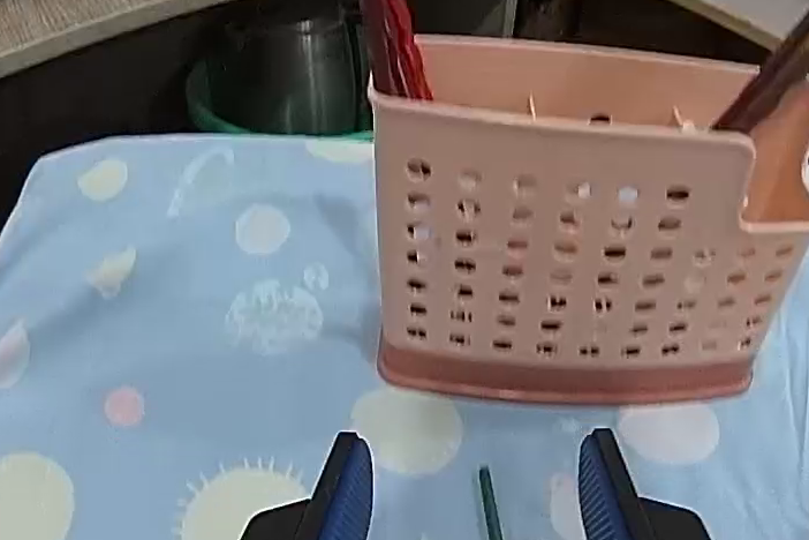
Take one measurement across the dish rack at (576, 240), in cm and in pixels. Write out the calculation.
True size: about 15.8 cm
Edges: (584, 402), (600, 50)
Size in pixels = sqrt((600 - 584)^2 + (402 - 50)^2) = 352 px
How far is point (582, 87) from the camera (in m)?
0.291
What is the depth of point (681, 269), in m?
0.276
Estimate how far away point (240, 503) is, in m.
0.271
